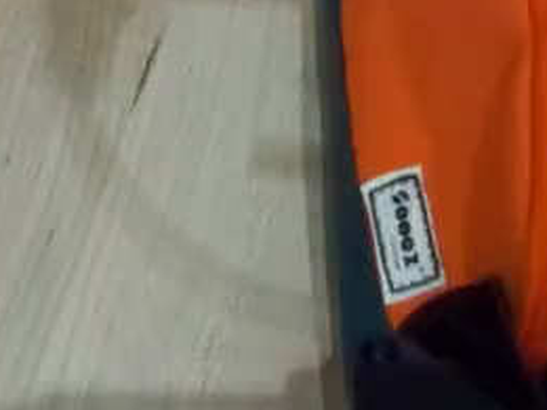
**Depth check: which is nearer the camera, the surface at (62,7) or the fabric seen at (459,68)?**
the fabric seen at (459,68)

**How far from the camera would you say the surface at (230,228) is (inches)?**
10.5in

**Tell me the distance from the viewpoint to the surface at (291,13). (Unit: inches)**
11.8in

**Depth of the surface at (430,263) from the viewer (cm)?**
20.0cm

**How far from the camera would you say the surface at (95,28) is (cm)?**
29.1cm

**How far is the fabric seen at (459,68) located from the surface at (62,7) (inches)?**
6.3in

